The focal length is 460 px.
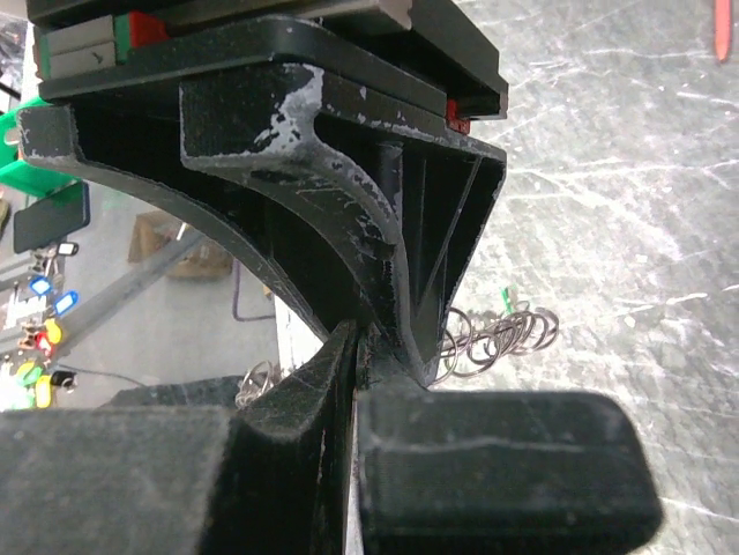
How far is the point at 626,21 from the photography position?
0.47 meters

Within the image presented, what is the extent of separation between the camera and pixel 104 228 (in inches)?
27.15

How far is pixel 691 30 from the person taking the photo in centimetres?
44.7

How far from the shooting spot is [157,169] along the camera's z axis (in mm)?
95

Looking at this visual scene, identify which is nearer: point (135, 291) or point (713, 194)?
point (713, 194)

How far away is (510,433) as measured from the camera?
0.04m

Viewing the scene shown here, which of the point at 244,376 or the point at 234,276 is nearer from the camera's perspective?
the point at 244,376

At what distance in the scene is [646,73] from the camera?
0.45m

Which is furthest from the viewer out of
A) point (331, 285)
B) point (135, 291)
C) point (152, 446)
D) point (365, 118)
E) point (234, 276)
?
point (135, 291)

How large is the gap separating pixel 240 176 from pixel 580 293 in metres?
0.41

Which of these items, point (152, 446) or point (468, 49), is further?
point (468, 49)

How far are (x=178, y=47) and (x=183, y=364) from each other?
565 mm

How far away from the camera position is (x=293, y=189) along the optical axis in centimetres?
7.6

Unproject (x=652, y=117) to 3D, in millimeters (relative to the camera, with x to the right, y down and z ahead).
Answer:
(267, -152, 437)

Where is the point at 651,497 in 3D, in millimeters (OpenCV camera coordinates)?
(22, 18, 36)

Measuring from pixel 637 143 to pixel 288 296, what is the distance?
428 millimetres

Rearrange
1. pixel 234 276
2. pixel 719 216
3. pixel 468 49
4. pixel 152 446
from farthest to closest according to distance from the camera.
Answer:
pixel 234 276, pixel 719 216, pixel 468 49, pixel 152 446

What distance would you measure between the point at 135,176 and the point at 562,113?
0.47 meters

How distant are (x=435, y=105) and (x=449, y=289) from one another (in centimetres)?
7.6

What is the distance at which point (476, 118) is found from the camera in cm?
13.6

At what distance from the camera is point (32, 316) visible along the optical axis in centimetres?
69.1

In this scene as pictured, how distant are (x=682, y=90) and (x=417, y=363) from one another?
45.4 cm

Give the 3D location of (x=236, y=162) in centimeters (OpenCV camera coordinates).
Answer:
(-2.0, -1.6, 6.4)
